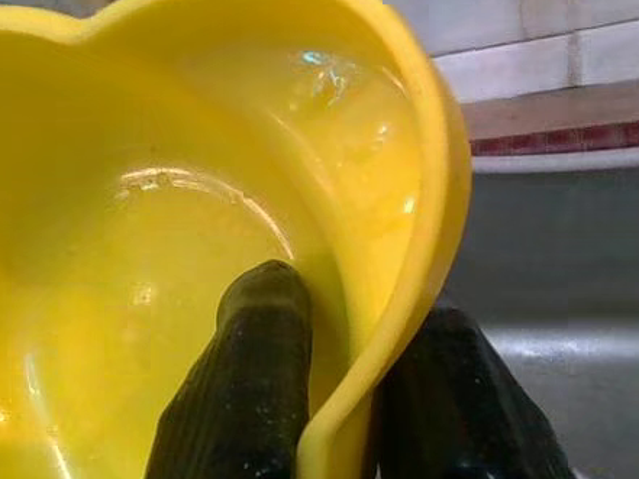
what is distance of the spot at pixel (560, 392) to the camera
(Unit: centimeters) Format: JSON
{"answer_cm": 37.6}
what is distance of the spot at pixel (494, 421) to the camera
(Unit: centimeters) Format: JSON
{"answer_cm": 6.2}
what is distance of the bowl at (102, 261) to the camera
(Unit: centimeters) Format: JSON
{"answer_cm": 12.5}
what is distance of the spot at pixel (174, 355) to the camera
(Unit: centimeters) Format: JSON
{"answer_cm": 11.9}
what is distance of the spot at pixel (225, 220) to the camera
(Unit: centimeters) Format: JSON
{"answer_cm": 11.6}
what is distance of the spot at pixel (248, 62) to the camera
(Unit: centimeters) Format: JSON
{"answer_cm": 8.4}
